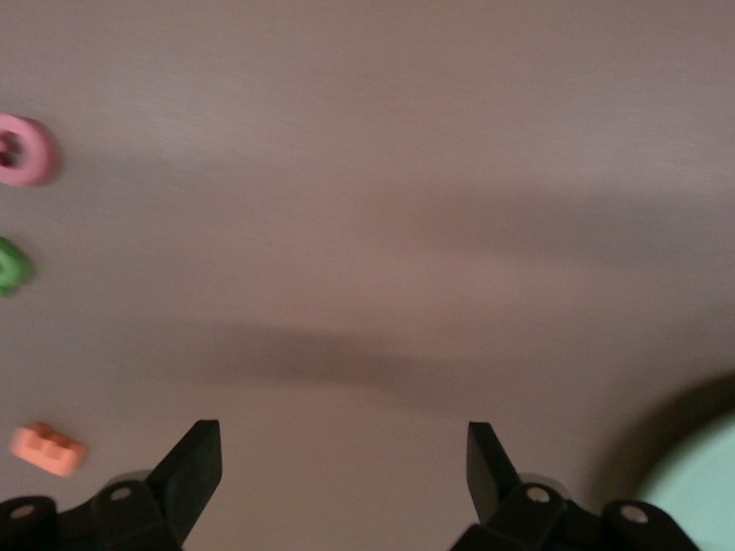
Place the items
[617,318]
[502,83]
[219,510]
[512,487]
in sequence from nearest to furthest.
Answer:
[512,487] < [502,83] < [617,318] < [219,510]

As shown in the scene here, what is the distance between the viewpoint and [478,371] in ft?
0.765

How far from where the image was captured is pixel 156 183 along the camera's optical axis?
21.8 centimetres

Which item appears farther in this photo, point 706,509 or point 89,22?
point 706,509

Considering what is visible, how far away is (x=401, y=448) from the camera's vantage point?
0.247m

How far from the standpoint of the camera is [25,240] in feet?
0.753

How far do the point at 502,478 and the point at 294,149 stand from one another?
0.164m

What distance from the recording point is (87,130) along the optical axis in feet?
0.702

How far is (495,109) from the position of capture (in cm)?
20.2

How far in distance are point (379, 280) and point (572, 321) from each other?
10.0 centimetres

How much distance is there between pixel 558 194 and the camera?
0.209 meters

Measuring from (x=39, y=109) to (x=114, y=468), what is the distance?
0.200 metres

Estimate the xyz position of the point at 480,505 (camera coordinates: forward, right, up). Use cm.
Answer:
(13.0, 3.2, -6.6)

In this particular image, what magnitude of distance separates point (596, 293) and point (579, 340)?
2.6cm

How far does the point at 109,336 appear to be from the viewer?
0.788 ft

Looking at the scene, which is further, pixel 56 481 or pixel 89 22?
pixel 56 481

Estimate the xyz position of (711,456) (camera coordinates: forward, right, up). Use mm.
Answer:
(232, 179, -93)
